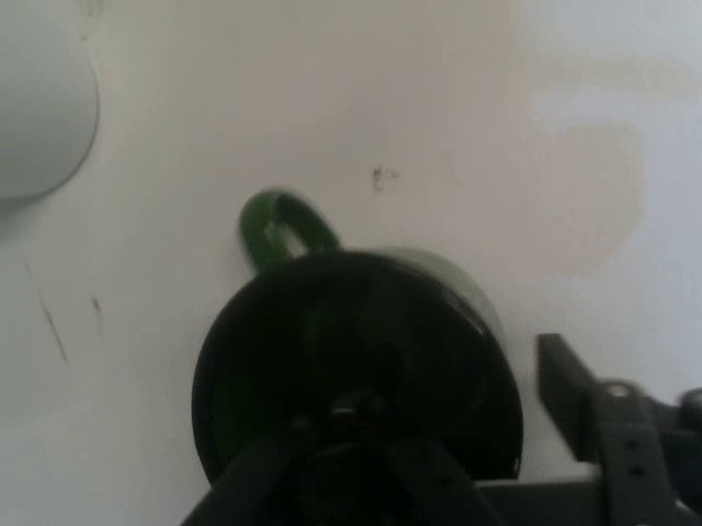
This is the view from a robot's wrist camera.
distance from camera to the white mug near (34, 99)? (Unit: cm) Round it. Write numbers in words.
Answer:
twenty-four centimetres
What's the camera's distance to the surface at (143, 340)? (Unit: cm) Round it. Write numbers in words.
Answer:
twenty-nine centimetres
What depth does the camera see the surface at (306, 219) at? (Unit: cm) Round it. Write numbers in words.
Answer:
twenty-six centimetres
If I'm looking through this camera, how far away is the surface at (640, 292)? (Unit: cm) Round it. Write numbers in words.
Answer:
twenty-four centimetres
